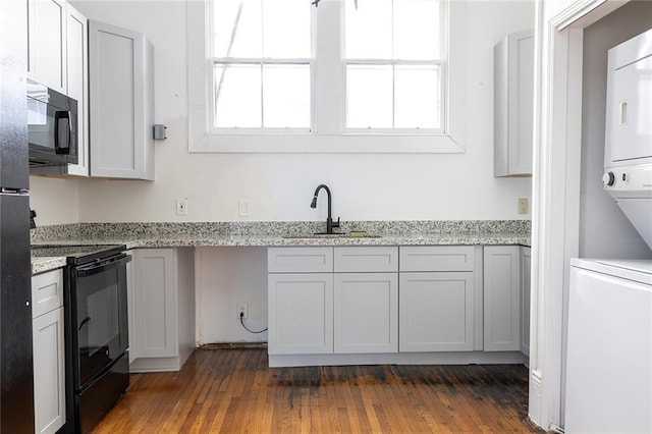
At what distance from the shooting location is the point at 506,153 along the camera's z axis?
10.6 feet

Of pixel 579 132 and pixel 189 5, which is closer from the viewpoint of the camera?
pixel 579 132

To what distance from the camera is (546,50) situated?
209 cm

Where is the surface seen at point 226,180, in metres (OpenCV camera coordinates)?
(-0.75, -0.27, 3.35)

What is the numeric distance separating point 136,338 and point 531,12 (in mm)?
3659

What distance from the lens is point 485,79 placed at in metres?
3.39

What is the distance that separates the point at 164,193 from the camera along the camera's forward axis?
3332 mm

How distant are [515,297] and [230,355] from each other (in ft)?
6.60

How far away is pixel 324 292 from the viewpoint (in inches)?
113

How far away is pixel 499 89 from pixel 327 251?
1762 mm

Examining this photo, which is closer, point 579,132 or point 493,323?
point 579,132

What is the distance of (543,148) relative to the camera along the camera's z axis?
212 centimetres

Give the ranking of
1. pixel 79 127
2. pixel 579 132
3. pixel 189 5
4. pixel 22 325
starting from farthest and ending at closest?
pixel 189 5
pixel 79 127
pixel 579 132
pixel 22 325

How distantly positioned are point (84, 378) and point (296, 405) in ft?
3.46

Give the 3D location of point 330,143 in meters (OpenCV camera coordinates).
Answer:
(0.03, -0.55, 3.35)

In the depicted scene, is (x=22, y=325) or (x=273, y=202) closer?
(x=22, y=325)

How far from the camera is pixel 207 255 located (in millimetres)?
3375

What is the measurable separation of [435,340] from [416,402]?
581mm

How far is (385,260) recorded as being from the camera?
9.45 feet

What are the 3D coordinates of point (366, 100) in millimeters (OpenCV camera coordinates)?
(312, -903, 3455)

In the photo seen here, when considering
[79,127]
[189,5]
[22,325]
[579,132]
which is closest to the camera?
[22,325]

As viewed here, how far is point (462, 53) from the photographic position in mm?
3373

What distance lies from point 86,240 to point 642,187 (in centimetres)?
319
